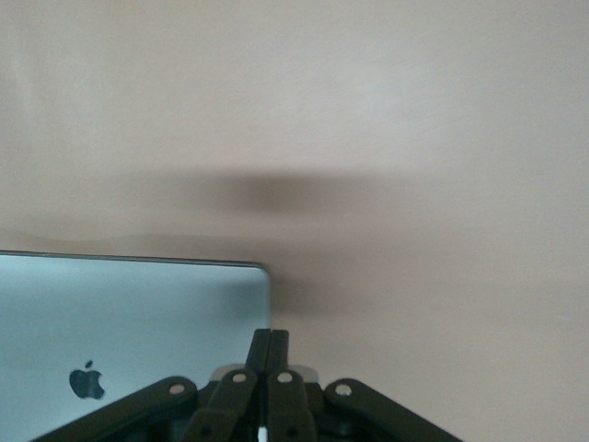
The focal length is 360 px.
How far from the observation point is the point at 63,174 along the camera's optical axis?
26.4cm

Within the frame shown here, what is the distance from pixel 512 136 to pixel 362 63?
0.375ft

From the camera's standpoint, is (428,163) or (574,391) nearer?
(428,163)

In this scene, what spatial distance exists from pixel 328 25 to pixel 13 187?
10.25 inches

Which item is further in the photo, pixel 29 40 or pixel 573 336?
pixel 573 336

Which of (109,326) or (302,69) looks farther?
(109,326)

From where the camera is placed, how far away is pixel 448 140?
0.803 ft

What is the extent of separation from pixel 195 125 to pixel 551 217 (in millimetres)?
262

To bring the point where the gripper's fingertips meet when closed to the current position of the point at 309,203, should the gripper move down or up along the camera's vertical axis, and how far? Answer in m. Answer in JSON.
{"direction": "up", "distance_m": 0.073}

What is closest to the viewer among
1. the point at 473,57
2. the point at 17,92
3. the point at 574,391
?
the point at 473,57

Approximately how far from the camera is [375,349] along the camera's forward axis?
0.916 ft

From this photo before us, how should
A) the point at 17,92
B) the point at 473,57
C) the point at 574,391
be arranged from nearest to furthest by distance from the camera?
1. the point at 473,57
2. the point at 17,92
3. the point at 574,391

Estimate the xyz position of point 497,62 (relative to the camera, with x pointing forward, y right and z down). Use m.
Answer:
(0.233, 0.132, -0.106)

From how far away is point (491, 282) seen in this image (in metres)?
0.26

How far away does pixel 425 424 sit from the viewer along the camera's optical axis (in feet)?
0.31

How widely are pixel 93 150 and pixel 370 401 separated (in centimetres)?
25.4

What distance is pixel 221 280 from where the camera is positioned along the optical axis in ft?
0.87

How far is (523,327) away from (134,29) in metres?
0.35

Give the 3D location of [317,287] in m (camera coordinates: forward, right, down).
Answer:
(0.271, 0.016, 0.050)

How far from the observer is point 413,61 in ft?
0.77

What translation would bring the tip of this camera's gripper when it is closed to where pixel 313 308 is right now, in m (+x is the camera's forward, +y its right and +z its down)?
(0.111, 0.024, 0.007)

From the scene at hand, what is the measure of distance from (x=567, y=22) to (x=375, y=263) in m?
0.20

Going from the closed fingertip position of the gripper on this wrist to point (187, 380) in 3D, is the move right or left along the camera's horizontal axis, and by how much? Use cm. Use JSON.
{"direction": "left", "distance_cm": 2.4}

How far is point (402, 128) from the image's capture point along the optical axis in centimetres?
24.5

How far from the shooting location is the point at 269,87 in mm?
244

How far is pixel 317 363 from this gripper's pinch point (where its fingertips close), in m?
0.13

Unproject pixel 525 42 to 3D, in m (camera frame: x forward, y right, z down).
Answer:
(0.230, 0.149, -0.117)
